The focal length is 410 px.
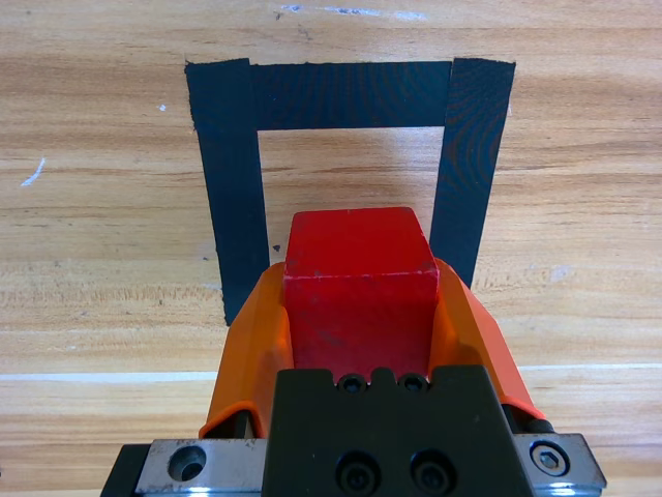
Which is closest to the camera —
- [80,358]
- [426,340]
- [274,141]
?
[426,340]

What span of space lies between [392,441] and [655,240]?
0.153 m

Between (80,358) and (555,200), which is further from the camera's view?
(80,358)

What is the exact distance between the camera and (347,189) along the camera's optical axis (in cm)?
14.5

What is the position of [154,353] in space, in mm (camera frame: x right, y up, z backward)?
(-78, -46, -181)

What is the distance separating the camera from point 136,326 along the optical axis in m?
0.174

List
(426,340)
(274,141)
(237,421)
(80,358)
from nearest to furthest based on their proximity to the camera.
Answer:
(237,421) → (426,340) → (274,141) → (80,358)

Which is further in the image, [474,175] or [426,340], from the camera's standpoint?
[474,175]

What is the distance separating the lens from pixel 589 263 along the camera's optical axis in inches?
6.40

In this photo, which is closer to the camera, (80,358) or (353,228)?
(353,228)

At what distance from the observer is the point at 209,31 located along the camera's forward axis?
0.393 feet

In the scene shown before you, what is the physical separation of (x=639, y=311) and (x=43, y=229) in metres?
0.245

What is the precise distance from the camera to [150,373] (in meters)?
0.187

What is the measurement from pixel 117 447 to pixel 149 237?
0.132m

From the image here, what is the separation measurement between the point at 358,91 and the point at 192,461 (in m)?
0.110

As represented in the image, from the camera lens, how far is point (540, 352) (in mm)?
185

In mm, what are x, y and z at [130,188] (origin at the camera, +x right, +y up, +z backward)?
(-71, 22, -143)

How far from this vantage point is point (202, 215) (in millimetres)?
149

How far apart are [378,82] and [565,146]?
69mm

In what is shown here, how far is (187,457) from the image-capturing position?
7.6 cm

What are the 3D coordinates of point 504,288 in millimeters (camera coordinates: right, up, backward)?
(72, -15, -167)

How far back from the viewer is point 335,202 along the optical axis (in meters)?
0.148

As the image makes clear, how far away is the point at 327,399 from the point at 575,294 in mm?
141
